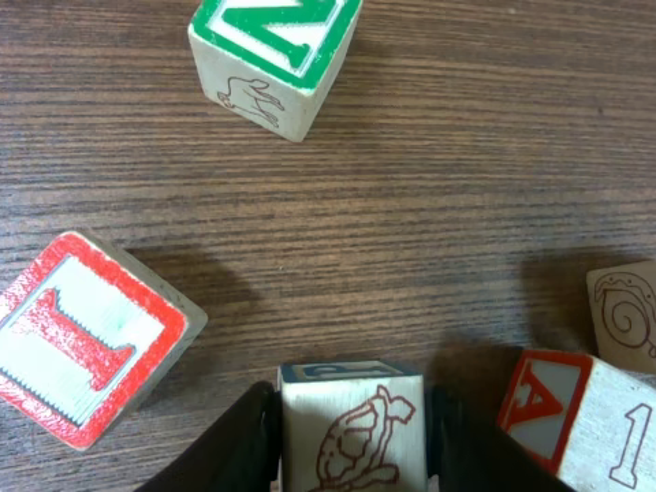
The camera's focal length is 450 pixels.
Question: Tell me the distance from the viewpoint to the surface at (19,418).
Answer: 11.2 centimeters

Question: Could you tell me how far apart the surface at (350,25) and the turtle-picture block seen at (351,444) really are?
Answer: 9.1 centimeters

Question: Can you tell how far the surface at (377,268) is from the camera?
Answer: 13.0 centimeters

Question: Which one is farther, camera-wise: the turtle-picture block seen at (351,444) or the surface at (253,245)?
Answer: The surface at (253,245)

